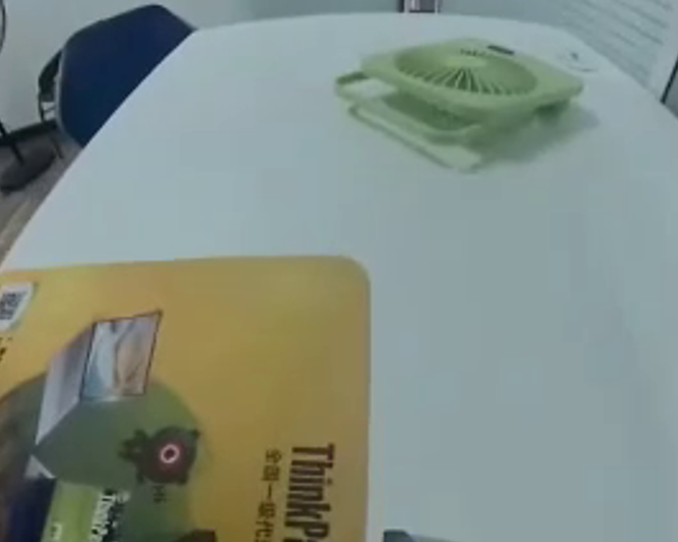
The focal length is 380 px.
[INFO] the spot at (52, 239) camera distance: 0.232 m.
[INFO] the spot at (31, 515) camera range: 0.109 m.
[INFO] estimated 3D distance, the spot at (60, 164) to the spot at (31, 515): 2.340 m.
